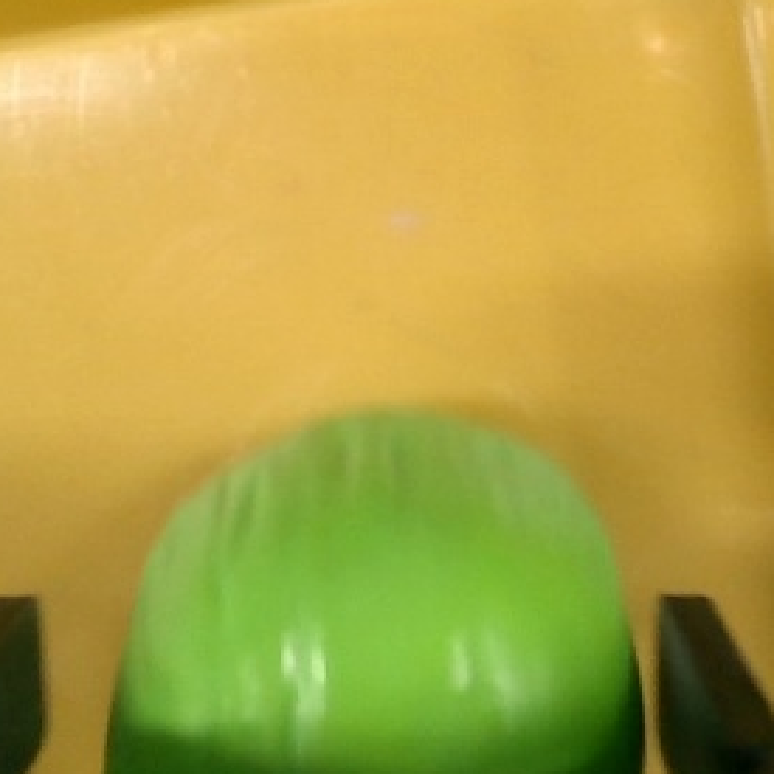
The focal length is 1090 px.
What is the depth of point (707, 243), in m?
0.178
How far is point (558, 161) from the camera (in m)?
0.178
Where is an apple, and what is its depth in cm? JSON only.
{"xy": [378, 660], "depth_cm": 12.2}
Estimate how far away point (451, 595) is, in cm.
12.5
